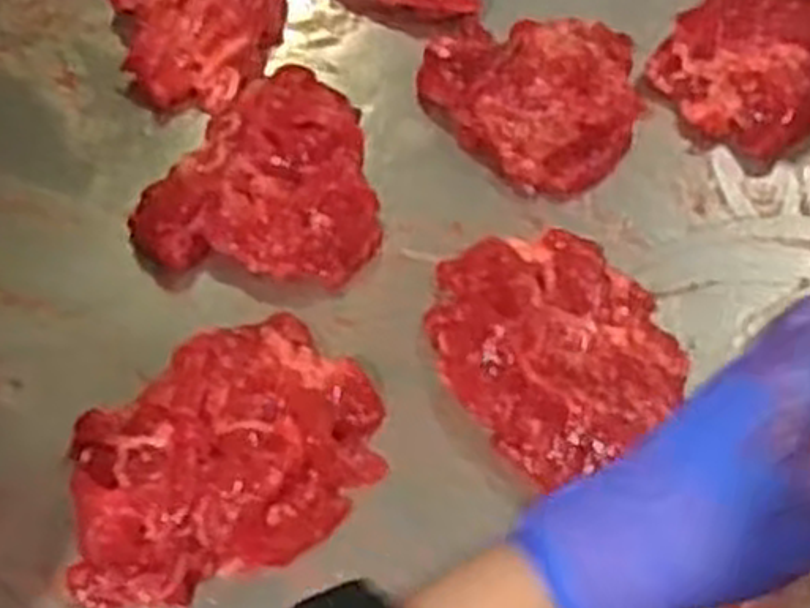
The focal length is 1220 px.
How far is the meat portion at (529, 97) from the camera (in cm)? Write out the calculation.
Edges: (421, 104), (643, 104)
Physical span ≈ 14.4 cm
Apparent span = 643 - 421 = 222 px
Distance from the camera = focal length · physical span / apparent span = 1220 · 14.4 / 222 = 79.1 cm
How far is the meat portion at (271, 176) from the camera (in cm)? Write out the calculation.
Edges: (129, 220), (380, 220)
Physical span ≈ 15.3 cm
Apparent span = 380 - 129 = 251 px
Distance from the camera = focal length · physical span / apparent span = 1220 · 15.3 / 251 = 74.4 cm
